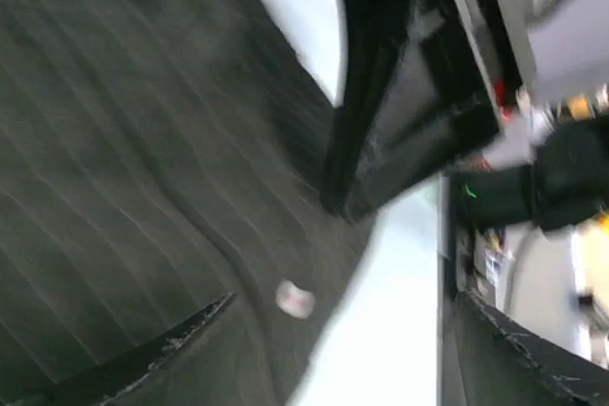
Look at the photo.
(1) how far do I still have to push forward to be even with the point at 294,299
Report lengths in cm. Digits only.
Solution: 5.2
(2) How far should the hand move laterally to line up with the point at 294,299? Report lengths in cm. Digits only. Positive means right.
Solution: -2.6
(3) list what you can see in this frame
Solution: A dark striped cloth-like surface, a small whitish piece on it, black gripper parts, a white surface and blurry clutter in the background.
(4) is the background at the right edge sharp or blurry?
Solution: blurry
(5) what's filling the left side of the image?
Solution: A dark, striped surface that looks like fabric, with a long crease or seam running down it.
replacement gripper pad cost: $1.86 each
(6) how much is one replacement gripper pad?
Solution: $1.86
